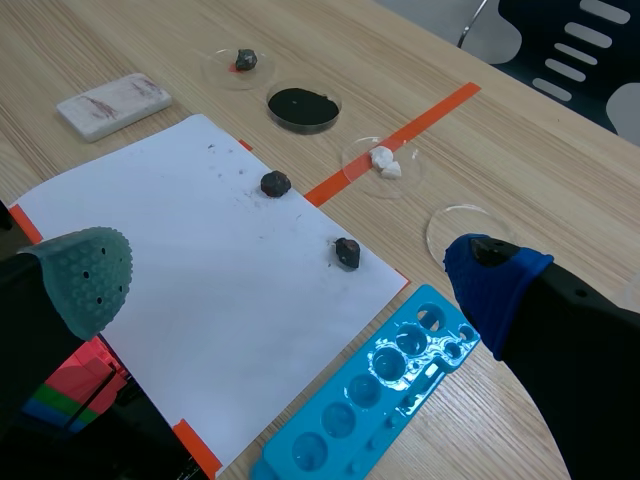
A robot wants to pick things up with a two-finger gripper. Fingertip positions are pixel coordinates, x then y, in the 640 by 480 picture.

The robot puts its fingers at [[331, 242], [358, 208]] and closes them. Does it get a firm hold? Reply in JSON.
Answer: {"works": false, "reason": "finger_hits_object"}

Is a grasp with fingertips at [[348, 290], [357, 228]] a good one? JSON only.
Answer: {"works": true}

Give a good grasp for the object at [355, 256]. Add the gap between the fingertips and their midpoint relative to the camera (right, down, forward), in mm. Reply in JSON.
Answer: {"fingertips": [[339, 275], [353, 237]], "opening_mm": 43, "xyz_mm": [18, 16, 351]}

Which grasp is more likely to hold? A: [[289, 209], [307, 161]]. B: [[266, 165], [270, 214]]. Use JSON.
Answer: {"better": "B", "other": "slips"}

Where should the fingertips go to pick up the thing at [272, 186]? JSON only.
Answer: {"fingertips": [[254, 187], [297, 188]]}

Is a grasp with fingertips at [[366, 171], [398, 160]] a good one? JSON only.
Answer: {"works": true}

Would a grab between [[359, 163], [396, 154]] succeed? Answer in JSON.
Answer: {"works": true}

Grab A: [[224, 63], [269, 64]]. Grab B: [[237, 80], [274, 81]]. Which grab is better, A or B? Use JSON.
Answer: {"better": "A", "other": "misses"}

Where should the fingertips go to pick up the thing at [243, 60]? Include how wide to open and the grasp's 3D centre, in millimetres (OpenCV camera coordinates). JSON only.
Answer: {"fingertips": [[228, 64], [265, 64]], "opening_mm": 45, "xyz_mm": [-101, -221, 496]}

